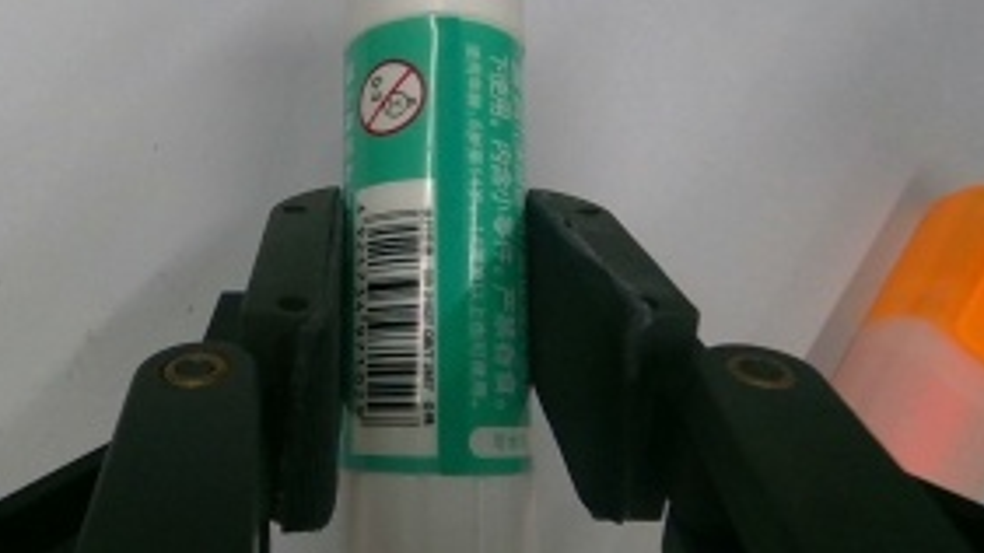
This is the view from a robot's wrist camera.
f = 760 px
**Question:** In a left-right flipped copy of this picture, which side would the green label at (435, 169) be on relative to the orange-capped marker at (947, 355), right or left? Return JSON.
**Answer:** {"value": "right"}

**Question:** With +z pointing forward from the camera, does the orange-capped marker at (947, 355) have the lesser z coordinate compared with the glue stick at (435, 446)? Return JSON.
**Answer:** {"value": "no"}

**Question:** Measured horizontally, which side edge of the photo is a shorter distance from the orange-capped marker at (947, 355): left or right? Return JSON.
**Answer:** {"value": "right"}

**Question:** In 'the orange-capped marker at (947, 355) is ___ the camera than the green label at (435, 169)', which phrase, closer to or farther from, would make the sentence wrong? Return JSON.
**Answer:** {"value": "closer to"}

